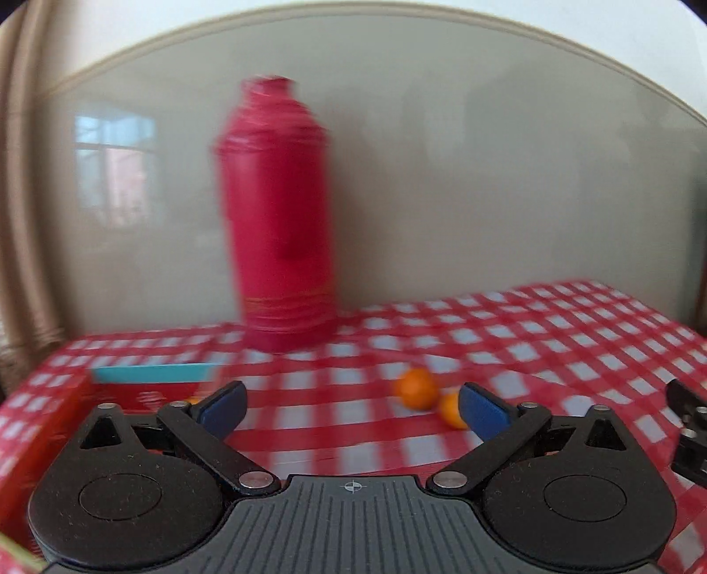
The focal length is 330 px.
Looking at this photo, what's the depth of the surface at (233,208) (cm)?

It's 37.4 centimetres away.

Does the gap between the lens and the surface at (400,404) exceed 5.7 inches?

yes

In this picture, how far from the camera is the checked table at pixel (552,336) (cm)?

The camera is 39.9 centimetres from the checked table at pixel (552,336).

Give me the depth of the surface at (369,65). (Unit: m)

It's 0.437 metres away.

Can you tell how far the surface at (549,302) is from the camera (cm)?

About 50.6 centimetres from the camera.

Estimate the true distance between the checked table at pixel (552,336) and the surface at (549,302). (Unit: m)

Looks like 0.135 metres.

